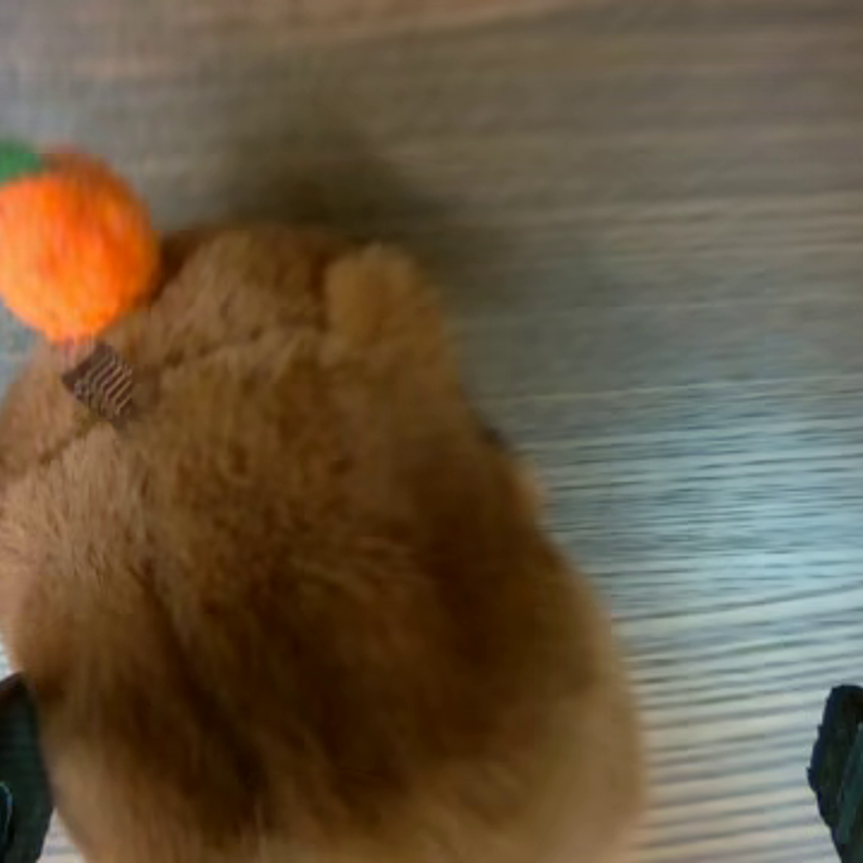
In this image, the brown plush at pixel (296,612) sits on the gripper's left.
